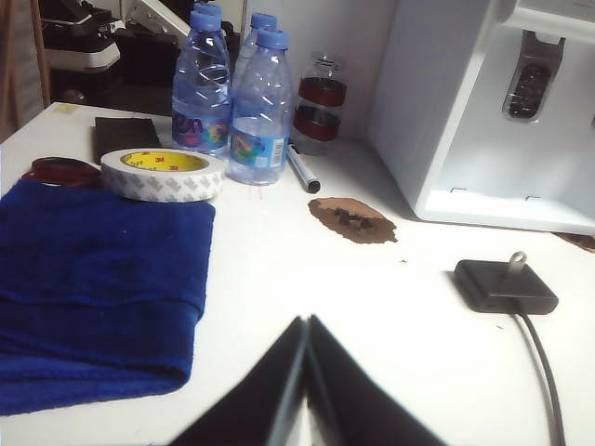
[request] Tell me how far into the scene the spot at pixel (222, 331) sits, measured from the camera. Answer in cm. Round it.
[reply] about 30 cm
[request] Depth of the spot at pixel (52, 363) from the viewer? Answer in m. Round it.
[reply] about 0.23 m
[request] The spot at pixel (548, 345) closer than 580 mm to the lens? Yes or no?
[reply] yes
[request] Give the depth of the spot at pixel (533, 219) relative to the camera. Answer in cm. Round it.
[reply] about 49 cm
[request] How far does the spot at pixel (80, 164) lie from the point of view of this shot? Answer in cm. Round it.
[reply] about 40 cm
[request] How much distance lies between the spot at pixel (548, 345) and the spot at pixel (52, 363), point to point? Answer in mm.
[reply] about 352 mm
